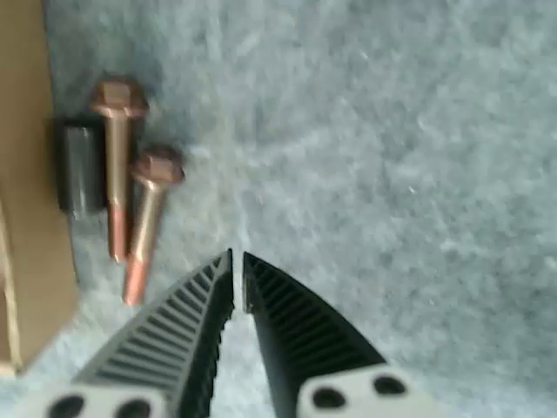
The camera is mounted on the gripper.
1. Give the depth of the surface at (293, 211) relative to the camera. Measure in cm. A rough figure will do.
16
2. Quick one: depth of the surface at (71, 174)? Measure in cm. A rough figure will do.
15
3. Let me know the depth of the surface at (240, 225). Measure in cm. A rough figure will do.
17
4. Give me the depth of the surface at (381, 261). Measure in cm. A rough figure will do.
17
